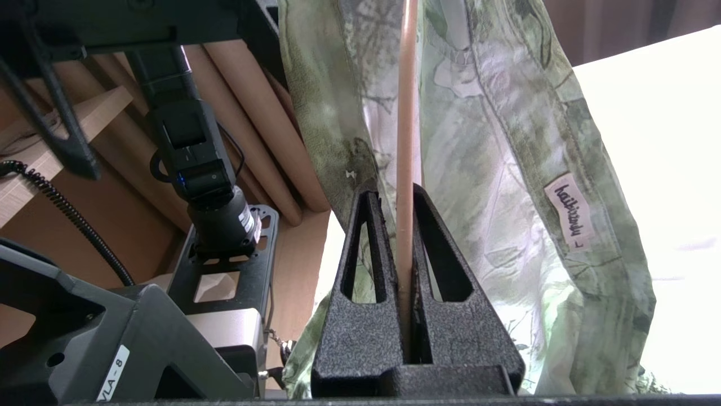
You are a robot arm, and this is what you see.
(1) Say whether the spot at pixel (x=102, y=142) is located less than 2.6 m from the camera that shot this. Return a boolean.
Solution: true
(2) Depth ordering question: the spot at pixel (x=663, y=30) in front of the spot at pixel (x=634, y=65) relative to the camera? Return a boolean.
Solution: false
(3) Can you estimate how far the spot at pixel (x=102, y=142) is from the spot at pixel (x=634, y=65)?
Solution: ~1.71 m
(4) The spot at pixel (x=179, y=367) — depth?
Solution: ~0.27 m
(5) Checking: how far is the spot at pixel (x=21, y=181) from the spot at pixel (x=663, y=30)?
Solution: ~1.98 m
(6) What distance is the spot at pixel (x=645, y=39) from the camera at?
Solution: ~1.26 m
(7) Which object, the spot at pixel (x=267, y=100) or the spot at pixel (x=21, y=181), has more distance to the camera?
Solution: the spot at pixel (x=267, y=100)
